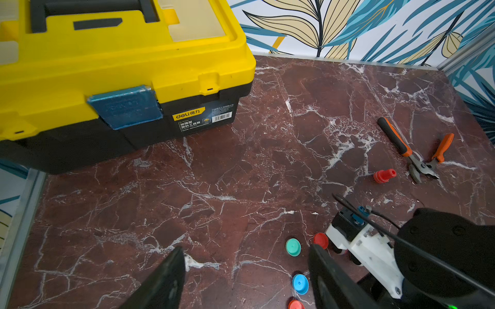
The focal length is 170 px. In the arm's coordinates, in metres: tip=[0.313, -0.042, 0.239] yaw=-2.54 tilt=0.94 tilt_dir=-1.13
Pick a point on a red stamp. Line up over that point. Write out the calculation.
Red stamp: pixel (384, 175)
Spot straight below the gripper: (219, 246)
Gap right in the image ≈ 0.352 m
Gap up in the image ≈ 0.127 m
Image right, in the arm's axes = (cos(yaw), sin(yaw)) = (cos(-2.54), sin(-2.54)) = (-0.824, -0.566)
Image up, in the arm's axes = (-sin(yaw), cos(yaw)) = (0.566, -0.824)
Move = gap right · image right + gap up · image up = 0.352 · (-0.824, -0.566) + 0.127 · (0.566, -0.824) = (-0.218, -0.304) m
Goal = tip + move = (0.313, -0.042) + (-0.218, -0.304) = (0.095, -0.346) m
Distance to move = √((-0.218)² + (-0.304)²) = 0.374 m
Lined up to begin with (within 0.02 m)? 0.374 ≥ 0.02, so no
